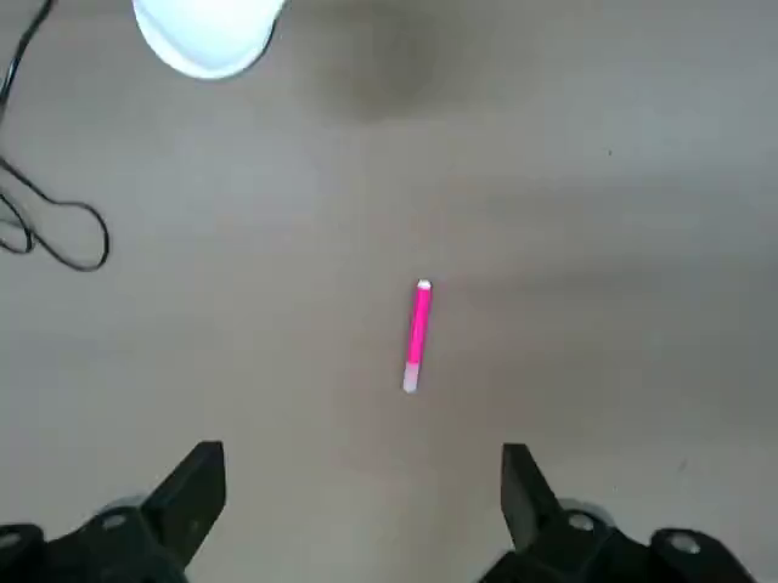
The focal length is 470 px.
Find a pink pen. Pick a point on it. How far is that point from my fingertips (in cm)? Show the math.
Where the fingertips would meet: at (366, 451), depth: about 15.6 cm
Pink pen: at (416, 335), depth: about 53.3 cm
Forward = object depth - fingertip depth = 53.3 - 15.6 = 37.7 cm
Right of the fingertips: about 3.7 cm
Down from the fingertips: about -0.8 cm
Distance = sqrt(forward^2 + right^2 + down^2) = sqrt(37.7^2 + 3.7^2 + (-0.8)^2) = 37.9 cm
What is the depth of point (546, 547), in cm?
8.8
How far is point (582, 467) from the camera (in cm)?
58.2
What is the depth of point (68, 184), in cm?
51.4
